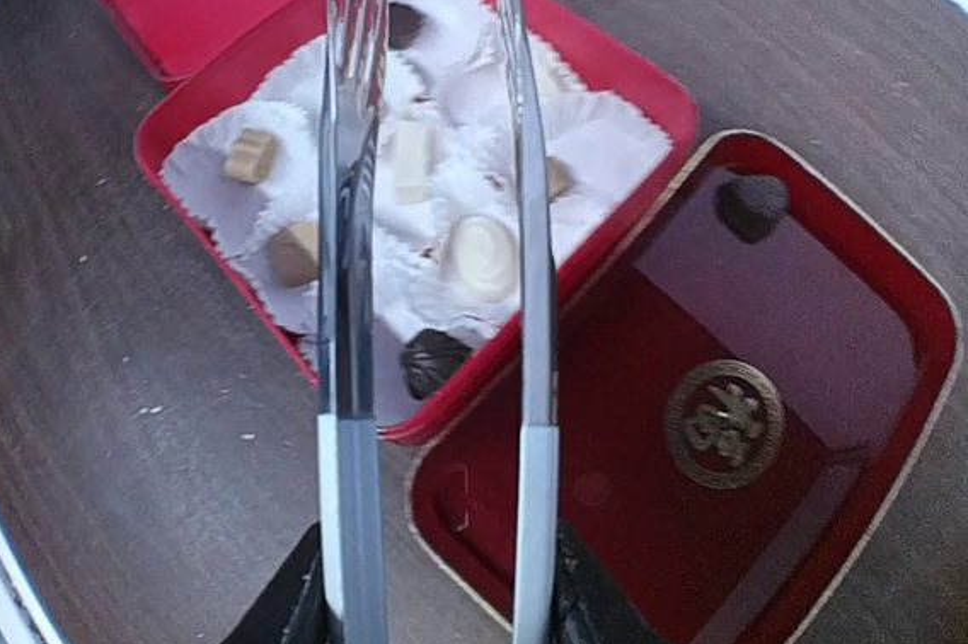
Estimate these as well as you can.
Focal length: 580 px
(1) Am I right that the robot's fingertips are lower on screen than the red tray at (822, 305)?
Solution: Yes.
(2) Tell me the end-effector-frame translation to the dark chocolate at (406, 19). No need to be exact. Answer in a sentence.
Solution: The gripper should go 2 centimetres left, 8 centimetres up and 26 centimetres forward.
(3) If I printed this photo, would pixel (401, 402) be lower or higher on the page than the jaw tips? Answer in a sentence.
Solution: Pixel (401, 402) is higher in the photo.
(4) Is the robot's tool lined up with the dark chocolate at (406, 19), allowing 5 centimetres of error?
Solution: no
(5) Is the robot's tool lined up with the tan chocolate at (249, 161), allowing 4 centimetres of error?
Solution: no
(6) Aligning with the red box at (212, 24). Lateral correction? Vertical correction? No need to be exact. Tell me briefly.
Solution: The move is 14 centimetres left and 8 centimetres up.
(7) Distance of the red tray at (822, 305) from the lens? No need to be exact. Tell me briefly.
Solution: Depth: 23 centimetres.
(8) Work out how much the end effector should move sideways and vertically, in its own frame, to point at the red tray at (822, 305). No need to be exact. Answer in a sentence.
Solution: It's 18 centimetres right and 3 centimetres down in the gripper's frame.
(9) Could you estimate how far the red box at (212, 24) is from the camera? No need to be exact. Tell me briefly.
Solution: The camera is 34 centimetres from the red box at (212, 24).
